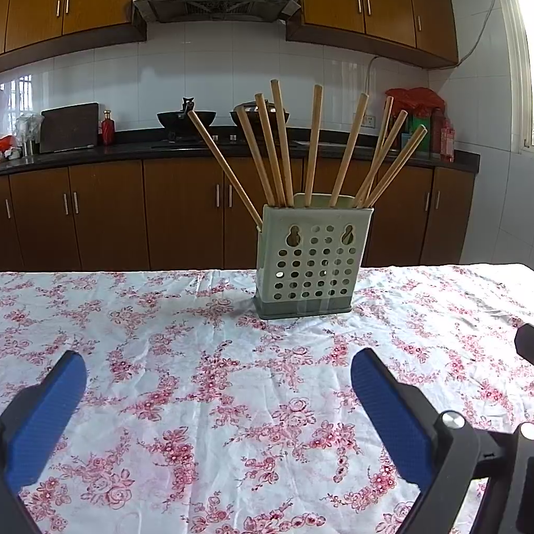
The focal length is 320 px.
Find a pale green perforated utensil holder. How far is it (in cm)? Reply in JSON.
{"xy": [310, 252], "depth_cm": 36.5}
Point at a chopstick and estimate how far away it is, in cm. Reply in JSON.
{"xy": [290, 191], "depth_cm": 32.0}
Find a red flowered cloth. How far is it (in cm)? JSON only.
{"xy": [220, 456], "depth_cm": 21.5}
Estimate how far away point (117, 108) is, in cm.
180.7
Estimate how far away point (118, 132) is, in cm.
186.5
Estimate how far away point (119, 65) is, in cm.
169.8
